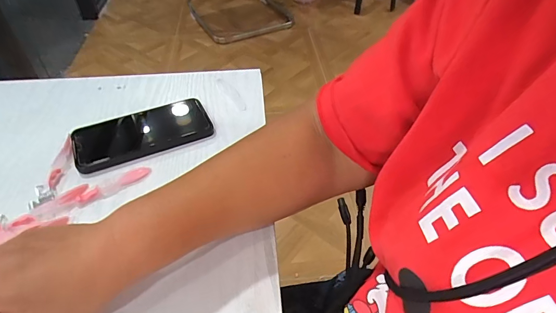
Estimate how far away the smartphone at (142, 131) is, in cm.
45.4
